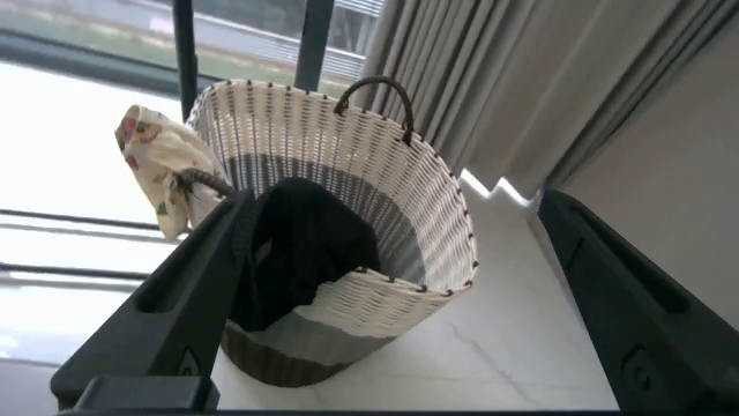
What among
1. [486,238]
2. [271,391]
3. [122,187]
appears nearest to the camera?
[271,391]

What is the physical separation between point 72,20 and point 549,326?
5.921ft

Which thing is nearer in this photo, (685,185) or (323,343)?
(323,343)

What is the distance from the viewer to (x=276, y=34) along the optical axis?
4.277 ft

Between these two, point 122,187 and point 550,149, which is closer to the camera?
point 122,187

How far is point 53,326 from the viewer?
0.707m

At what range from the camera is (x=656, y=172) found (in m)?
1.058

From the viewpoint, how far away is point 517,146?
132.2cm

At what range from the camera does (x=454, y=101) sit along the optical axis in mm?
1169

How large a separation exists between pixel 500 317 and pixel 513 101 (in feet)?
2.280

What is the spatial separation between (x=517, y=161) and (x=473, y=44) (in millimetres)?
511

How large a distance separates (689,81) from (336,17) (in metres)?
1.083

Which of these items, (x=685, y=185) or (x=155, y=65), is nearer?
(x=685, y=185)

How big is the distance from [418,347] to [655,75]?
1.171m

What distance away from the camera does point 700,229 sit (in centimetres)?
92.3

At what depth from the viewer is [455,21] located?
1026 millimetres

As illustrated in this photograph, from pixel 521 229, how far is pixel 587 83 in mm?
534

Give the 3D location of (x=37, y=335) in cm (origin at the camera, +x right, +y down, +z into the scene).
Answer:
(-62.5, 23.8, 68.9)

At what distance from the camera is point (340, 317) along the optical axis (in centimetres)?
51.1

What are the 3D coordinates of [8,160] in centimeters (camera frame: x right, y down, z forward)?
(-91.2, -12.3, 92.5)

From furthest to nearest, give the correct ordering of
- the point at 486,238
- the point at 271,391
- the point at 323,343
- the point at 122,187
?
1. the point at 486,238
2. the point at 122,187
3. the point at 271,391
4. the point at 323,343

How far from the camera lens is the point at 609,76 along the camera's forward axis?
120.3 centimetres

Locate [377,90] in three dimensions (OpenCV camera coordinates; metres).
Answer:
(0.021, -0.366, 1.161)
